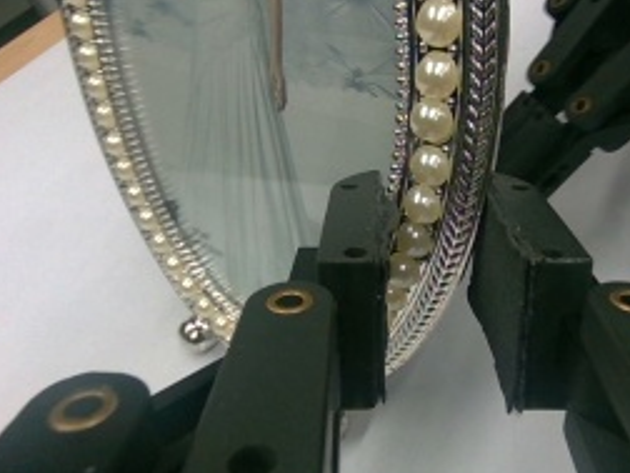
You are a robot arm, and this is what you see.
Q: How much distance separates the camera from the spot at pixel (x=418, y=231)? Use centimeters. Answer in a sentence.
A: The z-distance from the camera to the spot at pixel (x=418, y=231) is 9.5 cm.
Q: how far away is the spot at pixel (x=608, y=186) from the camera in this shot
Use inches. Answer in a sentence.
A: Seen from the camera, the spot at pixel (x=608, y=186) lies at a depth of 7.3 in.
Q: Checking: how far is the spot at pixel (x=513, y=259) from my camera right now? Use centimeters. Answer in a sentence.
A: Looking through the camera, the spot at pixel (x=513, y=259) is about 7.8 cm away.
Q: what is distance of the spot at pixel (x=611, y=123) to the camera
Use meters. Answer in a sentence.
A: The distance between the lens and the spot at pixel (x=611, y=123) is 0.135 m.
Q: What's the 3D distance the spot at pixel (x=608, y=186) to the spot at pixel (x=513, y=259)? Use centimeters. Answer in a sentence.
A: In the real scene, the spot at pixel (x=608, y=186) and the spot at pixel (x=513, y=259) are separated by 13.3 cm, point to point.
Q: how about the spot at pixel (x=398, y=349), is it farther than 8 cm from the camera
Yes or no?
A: yes
